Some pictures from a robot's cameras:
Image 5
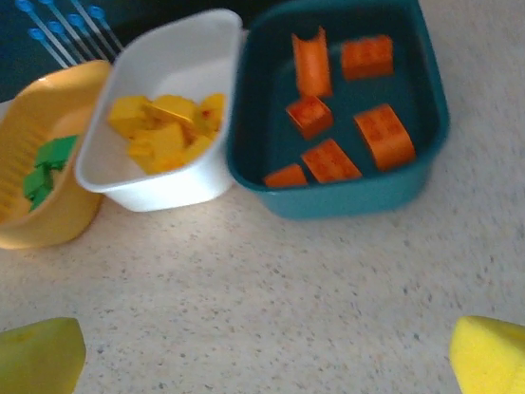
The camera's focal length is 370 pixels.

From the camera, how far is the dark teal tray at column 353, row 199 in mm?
266 mm.
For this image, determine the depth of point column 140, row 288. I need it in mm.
It's roughly 337 mm from the lens.
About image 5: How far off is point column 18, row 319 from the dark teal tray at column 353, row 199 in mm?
It's about 346 mm.
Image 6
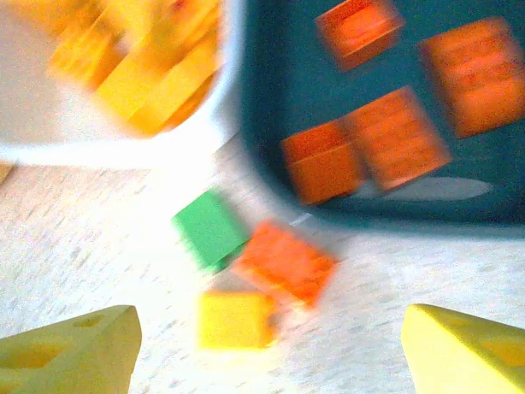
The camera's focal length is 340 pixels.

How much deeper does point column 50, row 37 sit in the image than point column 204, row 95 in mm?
Close to 54 mm.
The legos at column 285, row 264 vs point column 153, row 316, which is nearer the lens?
The legos at column 285, row 264 is closer to the camera.
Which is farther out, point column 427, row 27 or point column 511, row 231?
Point column 427, row 27, it's more distant.
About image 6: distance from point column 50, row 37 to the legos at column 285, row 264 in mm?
I get 227 mm.
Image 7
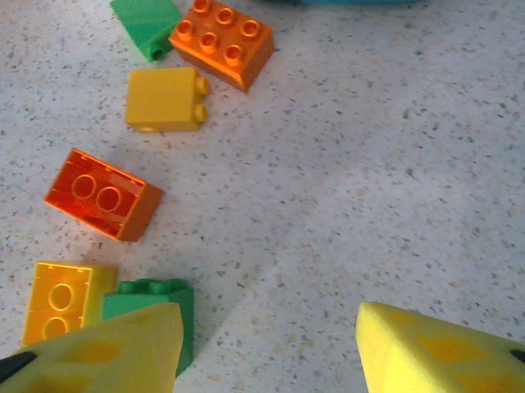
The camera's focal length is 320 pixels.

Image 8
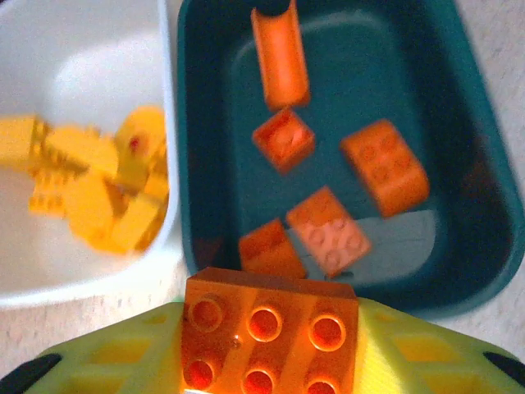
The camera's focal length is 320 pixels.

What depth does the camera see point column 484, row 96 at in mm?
Approximately 159 mm.
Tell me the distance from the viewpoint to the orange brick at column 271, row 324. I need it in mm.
It's about 81 mm away.
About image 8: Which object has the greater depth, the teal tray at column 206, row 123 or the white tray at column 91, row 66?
The more distant is the white tray.
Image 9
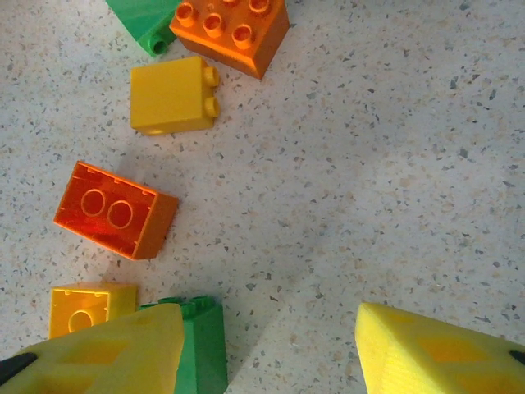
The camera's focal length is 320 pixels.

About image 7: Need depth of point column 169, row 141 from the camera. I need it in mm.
185 mm from the camera.
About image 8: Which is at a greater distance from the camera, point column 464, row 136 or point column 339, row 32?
Farther: point column 339, row 32
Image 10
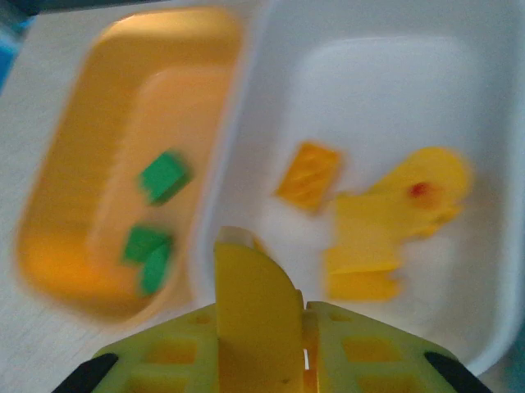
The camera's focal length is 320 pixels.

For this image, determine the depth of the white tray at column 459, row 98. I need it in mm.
Depth: 214 mm.
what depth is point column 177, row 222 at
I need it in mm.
Point column 177, row 222 sits about 274 mm away.
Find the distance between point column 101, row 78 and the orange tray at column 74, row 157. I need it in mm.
Approximately 77 mm.
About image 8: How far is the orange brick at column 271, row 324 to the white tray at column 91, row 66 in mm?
Estimated: 310 mm.
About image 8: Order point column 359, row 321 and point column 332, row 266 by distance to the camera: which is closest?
The nearer one is point column 359, row 321.
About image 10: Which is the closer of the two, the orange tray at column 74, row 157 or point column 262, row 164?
Point column 262, row 164 is the nearer one.
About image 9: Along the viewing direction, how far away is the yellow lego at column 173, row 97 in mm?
It's 154 mm away.
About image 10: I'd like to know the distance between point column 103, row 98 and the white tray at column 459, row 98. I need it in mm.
Estimated: 297 mm.
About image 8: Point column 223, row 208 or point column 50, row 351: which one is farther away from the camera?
Point column 223, row 208 is further away.
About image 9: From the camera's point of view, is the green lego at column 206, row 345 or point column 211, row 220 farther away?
Point column 211, row 220 is deeper.
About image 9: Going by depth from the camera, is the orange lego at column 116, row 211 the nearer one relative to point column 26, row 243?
Yes.
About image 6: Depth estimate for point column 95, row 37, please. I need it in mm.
It's roughly 200 mm from the lens.
